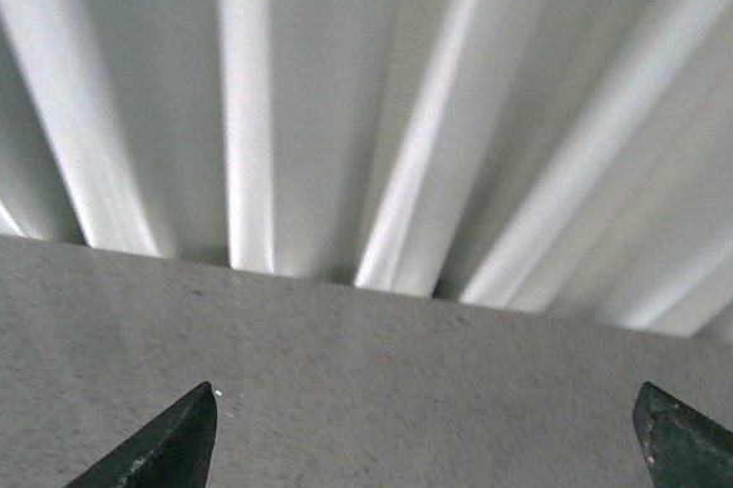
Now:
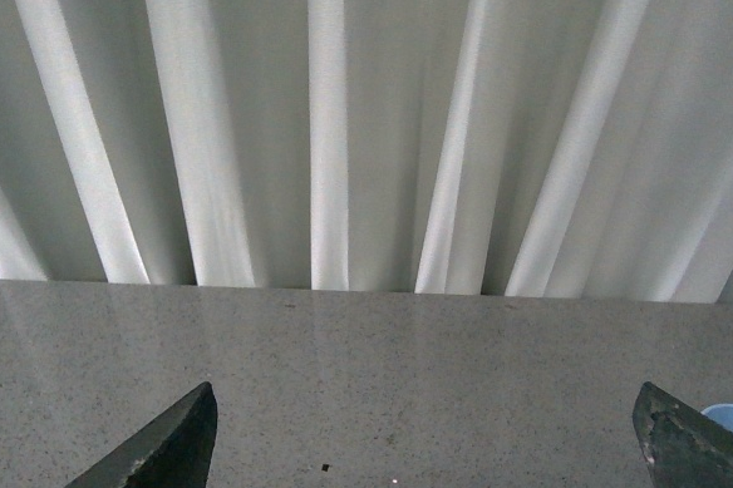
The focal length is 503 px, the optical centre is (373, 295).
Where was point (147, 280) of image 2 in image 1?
[20, 233]
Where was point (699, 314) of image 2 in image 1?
[671, 352]
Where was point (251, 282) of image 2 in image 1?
[154, 252]
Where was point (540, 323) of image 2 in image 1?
[491, 349]
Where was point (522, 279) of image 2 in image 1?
[481, 289]
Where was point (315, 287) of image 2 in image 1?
[234, 266]
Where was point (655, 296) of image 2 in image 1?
[629, 322]
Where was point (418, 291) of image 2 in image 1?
[358, 285]
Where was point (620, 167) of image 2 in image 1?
[627, 189]
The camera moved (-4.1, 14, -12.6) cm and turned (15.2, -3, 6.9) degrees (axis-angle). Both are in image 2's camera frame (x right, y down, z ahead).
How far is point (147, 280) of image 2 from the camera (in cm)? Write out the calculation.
Match in image 1: (20, 233)
Lens distortion: small
Corrected for the turn = (20, 233) rotated by (-15.2, 3, -6.9) degrees = (57, 407)
Parallax in y = 407 - 280 = 127 px
Pixels from centre = 407 - 295 = 112 px
Depth = (focal length * move down - pixels from centre * move ahead) / parallax = (503 * 14 - 112 * (-12.6)) / 127 = (7042 - (-1411.2)) / 127 = 8453.2 / 127 = 66.6 cm
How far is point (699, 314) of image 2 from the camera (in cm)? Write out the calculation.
Match in image 1: (671, 352)
Lens distortion: small
Corrected for the turn = (671, 352) rotated by (-15.2, 3, -6.9) degrees = (741, 456)
Parallax in y = 456 - 314 = 142 px
Pixels from centre = 456 - 295 = 161 px
Depth = (focal length * move down - pixels from centre * move ahead) / parallax = (503 * 14 - 161 * (-12.6)) / 142 = (7042 - (-2028.6)) / 142 = 9070.6 / 142 = 63.9 cm
